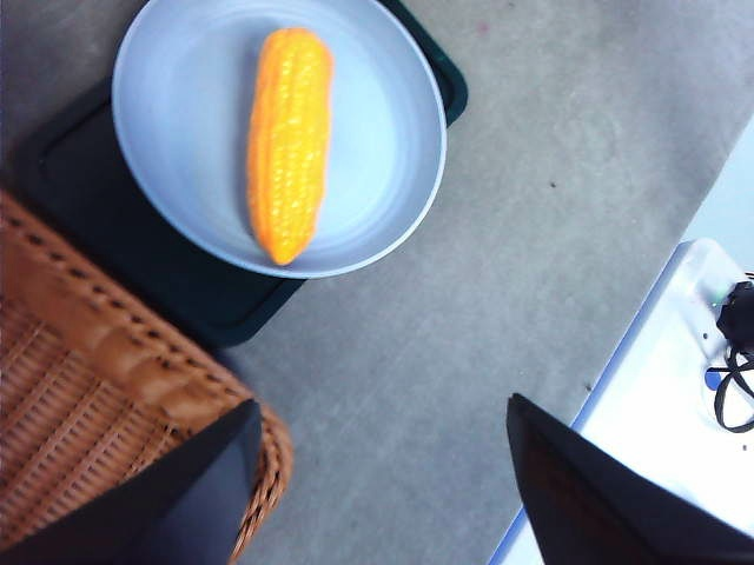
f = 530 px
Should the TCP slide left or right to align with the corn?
Left.
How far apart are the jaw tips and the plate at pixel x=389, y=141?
28.2 centimeters.
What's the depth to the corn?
30.5 centimeters.
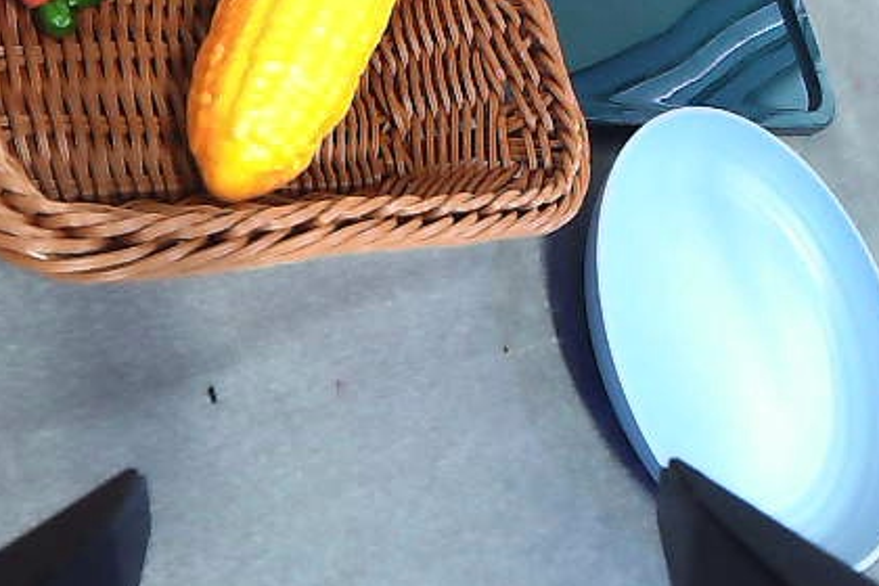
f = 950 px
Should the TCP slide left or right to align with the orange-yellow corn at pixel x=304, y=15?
Left.
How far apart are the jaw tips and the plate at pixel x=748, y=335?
34.1 centimeters.
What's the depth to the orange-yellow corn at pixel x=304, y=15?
27.0 centimeters.
